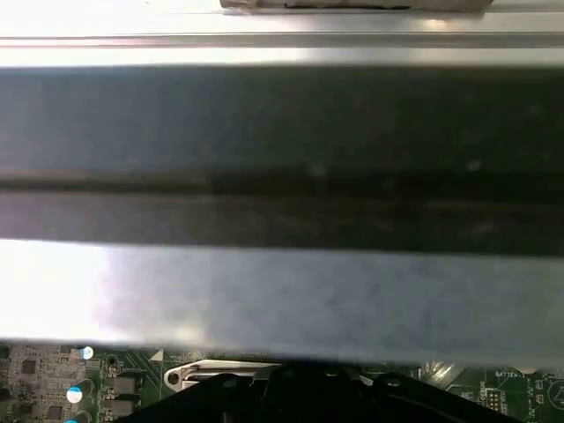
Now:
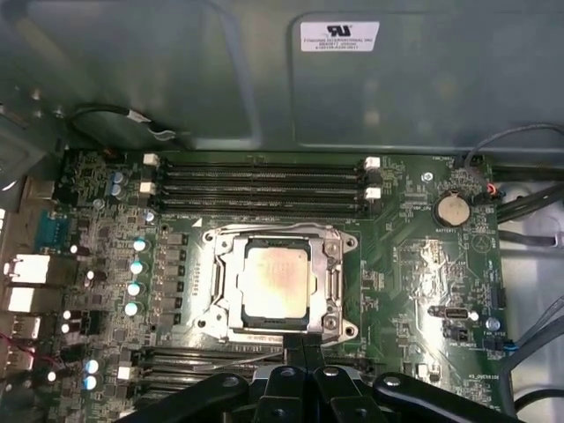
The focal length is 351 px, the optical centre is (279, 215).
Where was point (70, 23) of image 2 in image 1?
out of view
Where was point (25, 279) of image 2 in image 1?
out of view
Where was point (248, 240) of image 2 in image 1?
hidden
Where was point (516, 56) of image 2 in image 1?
out of view
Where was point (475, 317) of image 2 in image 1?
out of view
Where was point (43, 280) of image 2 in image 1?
out of view
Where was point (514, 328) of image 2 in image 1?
out of view
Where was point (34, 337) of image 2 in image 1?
out of view
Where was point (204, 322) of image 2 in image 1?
out of view
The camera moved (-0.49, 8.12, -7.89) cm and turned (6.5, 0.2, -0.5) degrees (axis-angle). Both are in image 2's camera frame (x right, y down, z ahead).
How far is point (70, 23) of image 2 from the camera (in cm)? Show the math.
Same point in image 1: out of view, so can't triangulate
Depth ≈ 14.3 cm
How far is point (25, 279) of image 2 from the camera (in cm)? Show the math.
Same point in image 1: out of view, so can't triangulate
Depth ≈ 20.7 cm
